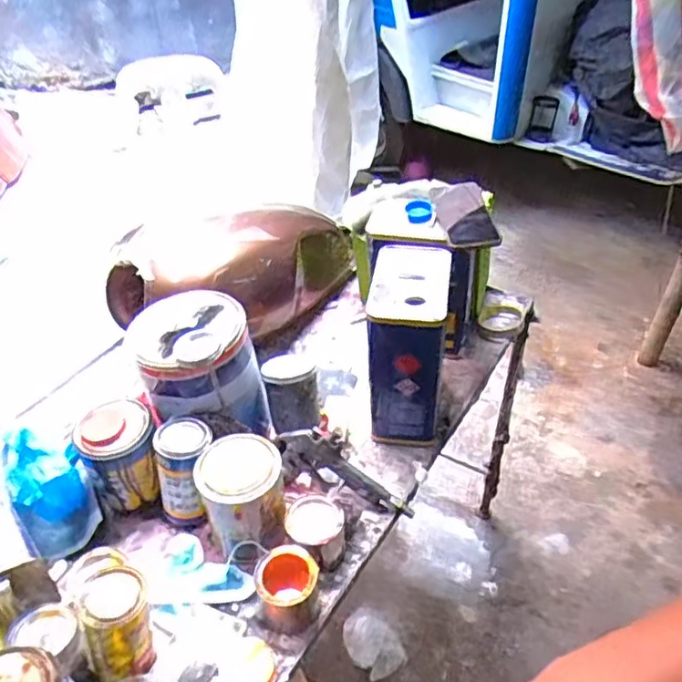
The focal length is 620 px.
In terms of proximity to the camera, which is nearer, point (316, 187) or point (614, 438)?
point (316, 187)

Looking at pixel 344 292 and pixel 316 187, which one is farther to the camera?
pixel 316 187

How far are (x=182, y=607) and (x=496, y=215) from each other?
91.04 inches

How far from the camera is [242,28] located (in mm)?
1680

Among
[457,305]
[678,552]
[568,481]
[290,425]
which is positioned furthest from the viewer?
[568,481]

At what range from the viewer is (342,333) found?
1.19 m

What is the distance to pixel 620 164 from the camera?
264.8cm

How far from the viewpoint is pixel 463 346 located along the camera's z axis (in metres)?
1.11

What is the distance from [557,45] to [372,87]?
0.77 meters

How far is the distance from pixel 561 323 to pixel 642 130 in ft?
3.07

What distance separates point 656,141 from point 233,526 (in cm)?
249.2

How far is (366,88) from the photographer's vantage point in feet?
8.91

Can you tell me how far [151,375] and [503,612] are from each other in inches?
43.03

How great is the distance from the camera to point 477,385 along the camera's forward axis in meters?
1.08

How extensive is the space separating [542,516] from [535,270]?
1200mm

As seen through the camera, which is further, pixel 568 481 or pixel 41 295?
pixel 41 295

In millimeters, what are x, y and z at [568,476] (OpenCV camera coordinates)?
(652, 388, 1786)

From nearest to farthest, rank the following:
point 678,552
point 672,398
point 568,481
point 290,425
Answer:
point 290,425 < point 678,552 < point 568,481 < point 672,398

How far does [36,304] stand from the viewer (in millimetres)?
2014

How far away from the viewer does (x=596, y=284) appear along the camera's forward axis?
257.8 centimetres

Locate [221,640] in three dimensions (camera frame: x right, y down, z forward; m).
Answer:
(-0.141, 0.353, 0.735)

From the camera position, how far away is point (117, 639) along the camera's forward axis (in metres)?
0.65

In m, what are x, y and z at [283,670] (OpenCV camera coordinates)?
(-0.066, 0.376, 0.711)
